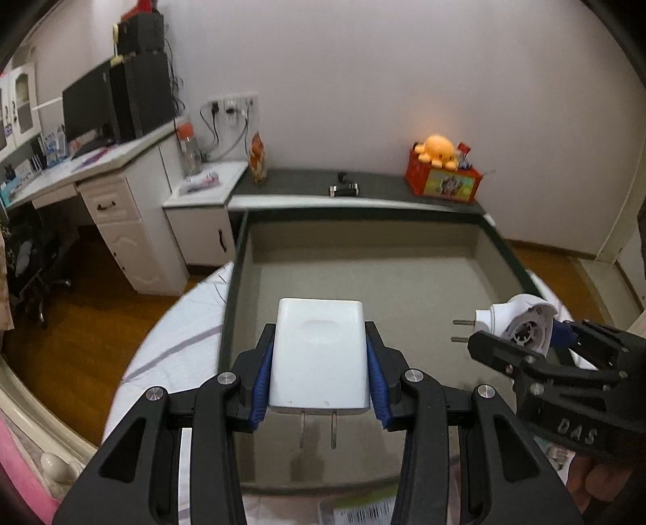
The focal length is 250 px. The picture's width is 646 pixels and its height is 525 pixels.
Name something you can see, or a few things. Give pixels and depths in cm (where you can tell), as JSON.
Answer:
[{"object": "black speaker", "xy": [141, 93], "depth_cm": 61.1}, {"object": "floor", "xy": [89, 315]}, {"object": "large open box", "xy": [404, 283], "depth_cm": 24.7}, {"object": "monitor", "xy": [87, 107]}, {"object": "white desk", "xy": [101, 170]}, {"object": "flat white charger", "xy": [319, 355], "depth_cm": 9.3}]

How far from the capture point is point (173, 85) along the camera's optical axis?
78.6 cm

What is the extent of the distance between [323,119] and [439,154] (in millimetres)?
536

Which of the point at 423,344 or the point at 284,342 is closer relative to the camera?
the point at 284,342

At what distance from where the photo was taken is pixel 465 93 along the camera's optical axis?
2.692ft

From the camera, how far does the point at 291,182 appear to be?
1.046 metres

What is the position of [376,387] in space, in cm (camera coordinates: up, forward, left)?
(-4.3, 8.0, -2.2)

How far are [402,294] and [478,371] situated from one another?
0.109 m

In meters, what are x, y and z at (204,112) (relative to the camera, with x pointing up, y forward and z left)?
(0.731, 0.934, 0.536)

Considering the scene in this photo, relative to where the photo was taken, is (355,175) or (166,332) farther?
(355,175)

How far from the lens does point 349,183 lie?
1.005 m

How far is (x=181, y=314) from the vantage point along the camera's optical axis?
0.693 ft

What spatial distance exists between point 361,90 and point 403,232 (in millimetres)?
968

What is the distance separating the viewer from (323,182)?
3.443 feet

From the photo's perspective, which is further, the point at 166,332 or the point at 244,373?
the point at 166,332

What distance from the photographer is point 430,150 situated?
0.902 meters

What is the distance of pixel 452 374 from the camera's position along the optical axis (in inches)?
6.84

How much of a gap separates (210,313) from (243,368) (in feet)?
0.492
